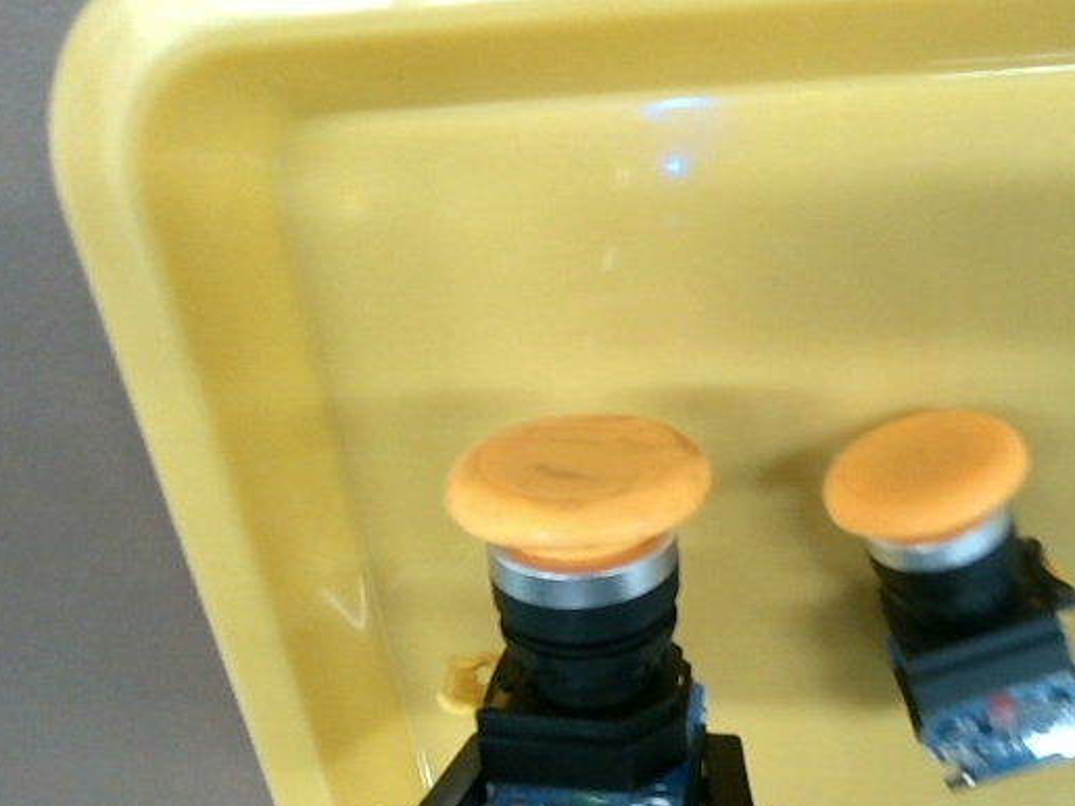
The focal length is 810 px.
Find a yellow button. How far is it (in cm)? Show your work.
Position in the image: (921, 475)
Opposite edges: (828, 506), (1026, 447)
Span in pixels = √((1026 - 828)² + (506 - 447)²) = 207 px
Actual span ≈ 3.8 cm
Distance from the camera = focal length · actual span / span in pixels = 810 · 3.8 / 207 = 14.9 cm
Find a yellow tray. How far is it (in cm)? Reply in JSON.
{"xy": [393, 222], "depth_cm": 16.1}
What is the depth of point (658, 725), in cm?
12.6
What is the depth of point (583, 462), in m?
0.119
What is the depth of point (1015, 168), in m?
0.152
